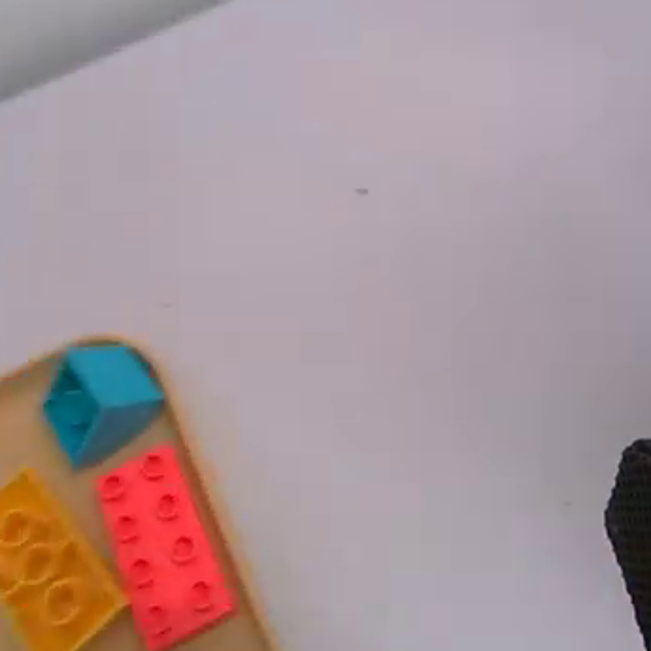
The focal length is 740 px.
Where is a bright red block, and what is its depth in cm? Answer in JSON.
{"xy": [166, 544], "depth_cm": 25.3}
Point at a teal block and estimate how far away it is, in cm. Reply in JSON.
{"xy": [104, 402], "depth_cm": 27.0}
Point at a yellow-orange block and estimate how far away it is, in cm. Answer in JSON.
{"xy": [42, 568], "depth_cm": 24.6}
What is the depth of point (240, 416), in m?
0.29
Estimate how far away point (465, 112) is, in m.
0.36
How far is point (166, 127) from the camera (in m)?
0.40
